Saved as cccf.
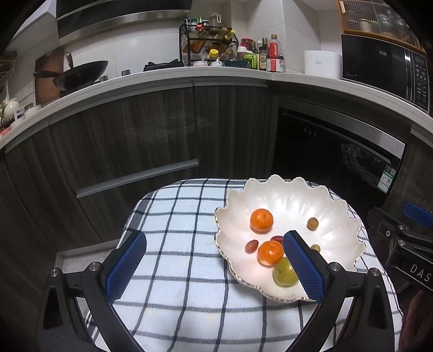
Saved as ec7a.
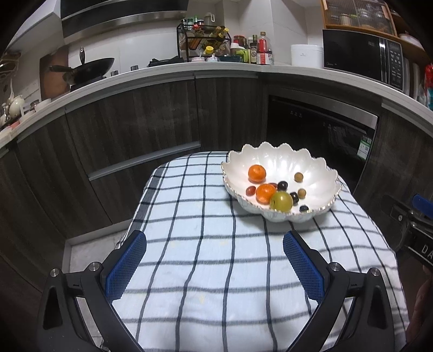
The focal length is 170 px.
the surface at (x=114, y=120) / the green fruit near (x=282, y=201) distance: 68.2 centimetres
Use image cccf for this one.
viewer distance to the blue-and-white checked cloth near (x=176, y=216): 36.3 centimetres
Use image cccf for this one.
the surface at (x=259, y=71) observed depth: 58.2 centimetres
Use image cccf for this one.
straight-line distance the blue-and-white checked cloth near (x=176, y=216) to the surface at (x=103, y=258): 75.8 centimetres
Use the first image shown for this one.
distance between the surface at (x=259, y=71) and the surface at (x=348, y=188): 59.8 centimetres
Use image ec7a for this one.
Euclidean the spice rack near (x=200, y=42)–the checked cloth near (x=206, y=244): 123.4 centimetres
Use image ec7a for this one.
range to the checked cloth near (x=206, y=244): 28.5 centimetres
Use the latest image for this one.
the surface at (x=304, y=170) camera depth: 41.8 centimetres
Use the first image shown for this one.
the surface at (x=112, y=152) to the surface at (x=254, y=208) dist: 54.5 centimetres
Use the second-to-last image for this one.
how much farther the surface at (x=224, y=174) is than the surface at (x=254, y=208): 47.4 centimetres
